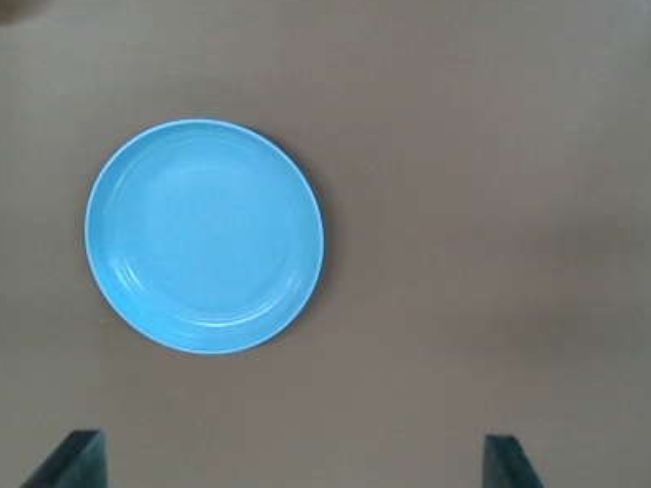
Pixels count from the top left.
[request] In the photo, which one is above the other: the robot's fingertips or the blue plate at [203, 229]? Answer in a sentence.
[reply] The blue plate at [203, 229] appears above the robot's fingertips in the photo.
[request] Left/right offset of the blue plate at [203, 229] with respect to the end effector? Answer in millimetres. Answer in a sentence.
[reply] With respect to the gripper tips, the lateral displacement of the blue plate at [203, 229] is 105 millimetres left.
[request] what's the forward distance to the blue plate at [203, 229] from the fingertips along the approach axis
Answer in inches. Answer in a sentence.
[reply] In the gripper's forward direction, the gap from the tips to the blue plate at [203, 229] measures 15.4 inches.
